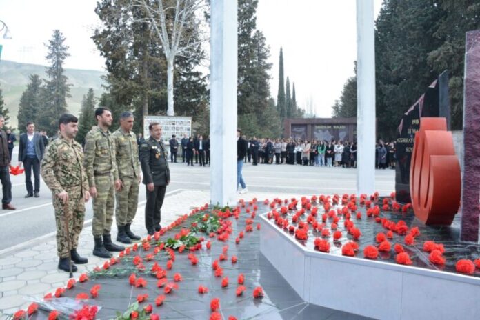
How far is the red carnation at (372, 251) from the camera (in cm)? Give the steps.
Endpoints: (363, 252), (378, 252)
Real size ≈ 12.4 cm
Size in the image = 378 - 363 = 15 px
Focal length ≈ 400 px
Depth = focal length · real size / size in the image = 400 · 12.4 / 15 = 330.7 cm
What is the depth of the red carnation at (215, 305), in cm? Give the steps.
Endpoints: (214, 298), (214, 311)
Real size ≈ 10.7 cm
Size in the image = 311 - 298 = 13 px
Depth = focal length · real size / size in the image = 400 · 10.7 / 13 = 329.2 cm
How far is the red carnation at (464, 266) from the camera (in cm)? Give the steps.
Endpoints: (455, 266), (475, 266)
Real size ≈ 14.2 cm
Size in the image = 475 - 455 = 20 px
Depth = focal length · real size / size in the image = 400 · 14.2 / 20 = 284.0 cm
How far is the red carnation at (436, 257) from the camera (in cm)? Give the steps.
Endpoints: (428, 257), (444, 257)
Real size ≈ 12.6 cm
Size in the image = 444 - 428 = 16 px
Depth = focal length · real size / size in the image = 400 · 12.6 / 16 = 315.0 cm
